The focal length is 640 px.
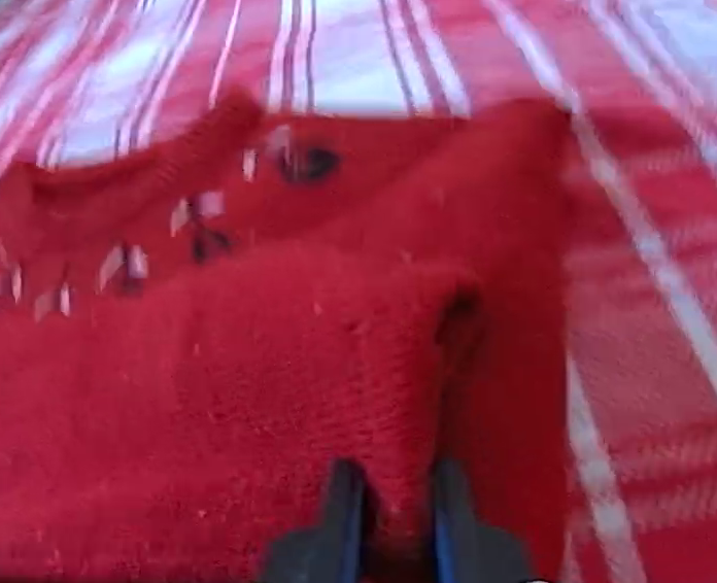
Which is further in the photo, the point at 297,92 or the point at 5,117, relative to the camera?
the point at 5,117

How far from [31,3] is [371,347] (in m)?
0.966

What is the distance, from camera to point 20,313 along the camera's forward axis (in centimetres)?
24.6

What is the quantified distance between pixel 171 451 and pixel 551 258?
0.116m

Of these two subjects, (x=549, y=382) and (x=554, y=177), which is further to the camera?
(x=554, y=177)

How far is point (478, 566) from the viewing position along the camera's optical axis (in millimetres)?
81

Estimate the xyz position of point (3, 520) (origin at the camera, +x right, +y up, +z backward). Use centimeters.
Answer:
(-10.5, -6.6, -15.6)

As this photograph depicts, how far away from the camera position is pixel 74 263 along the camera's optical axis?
0.860 feet

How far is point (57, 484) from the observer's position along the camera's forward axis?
6.31 inches

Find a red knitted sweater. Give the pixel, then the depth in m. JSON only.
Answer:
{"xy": [159, 404], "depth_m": 0.159}

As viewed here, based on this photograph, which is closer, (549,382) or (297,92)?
(549,382)

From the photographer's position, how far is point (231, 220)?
0.243 m

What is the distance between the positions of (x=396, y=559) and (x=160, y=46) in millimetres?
418

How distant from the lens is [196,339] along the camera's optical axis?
0.164 metres

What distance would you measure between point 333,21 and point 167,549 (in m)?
0.311

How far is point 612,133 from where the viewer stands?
0.213 metres

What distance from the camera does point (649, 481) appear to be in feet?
0.429

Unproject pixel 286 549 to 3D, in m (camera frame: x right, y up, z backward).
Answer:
(-0.011, -0.039, -0.090)
